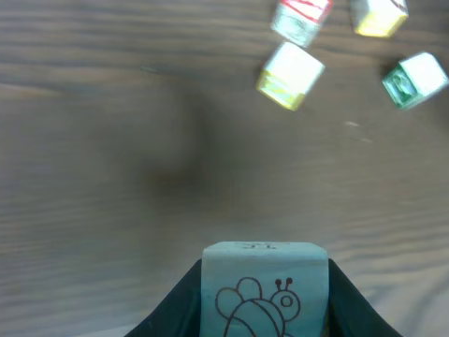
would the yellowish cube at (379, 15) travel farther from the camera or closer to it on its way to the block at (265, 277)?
closer

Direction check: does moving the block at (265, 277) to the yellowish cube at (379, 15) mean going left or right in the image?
right

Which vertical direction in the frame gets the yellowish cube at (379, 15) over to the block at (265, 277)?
down

